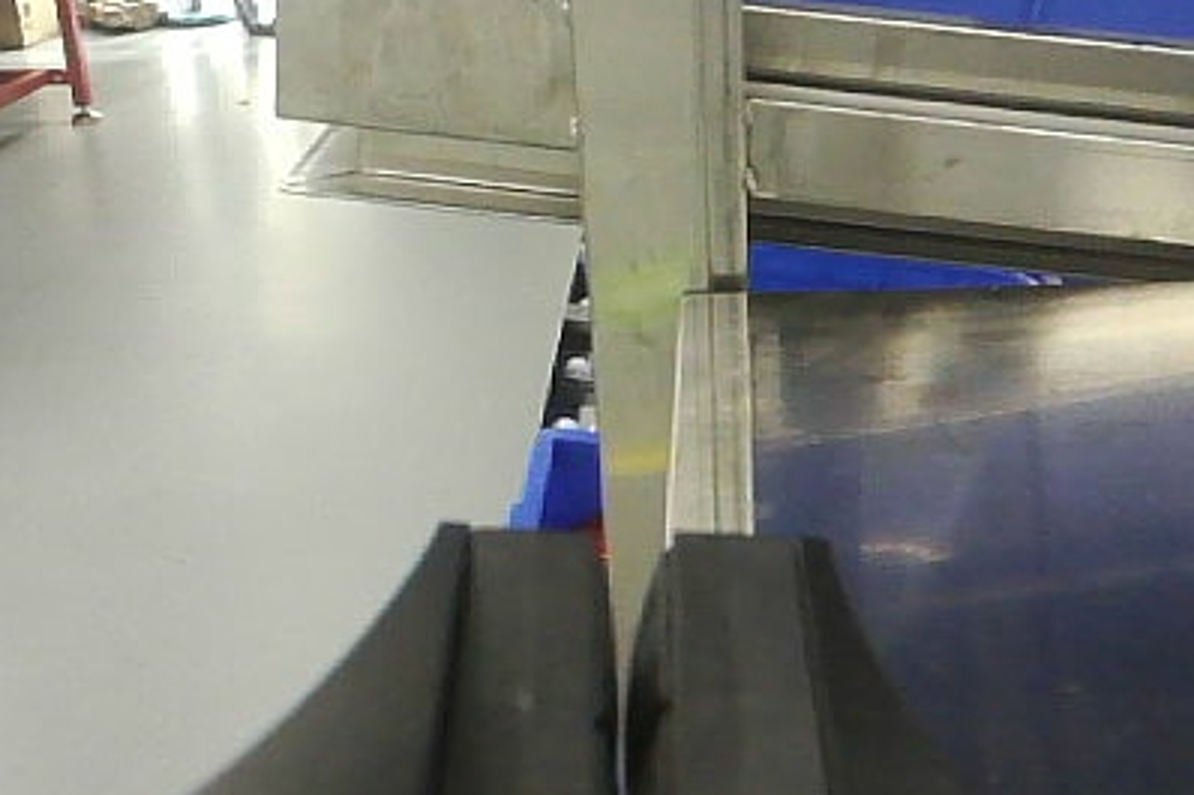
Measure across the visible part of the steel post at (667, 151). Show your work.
Real size ~ 6.2 cm
Opposite edges: (581, 157), (743, 147)
Apparent size = sqrt((743 - 581)**2 + (157 - 147)**2) = 162 px
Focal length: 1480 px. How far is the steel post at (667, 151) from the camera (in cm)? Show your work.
Depth = focal length * real size / apparent size = 1480 * 6.2 / 162 = 56.6 cm
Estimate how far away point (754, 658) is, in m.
0.095
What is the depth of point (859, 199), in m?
0.578
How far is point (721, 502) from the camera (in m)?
0.434
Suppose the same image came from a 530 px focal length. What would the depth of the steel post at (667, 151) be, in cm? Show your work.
Depth = focal length * real size / apparent size = 530 * 6.2 / 162 = 20.3 cm
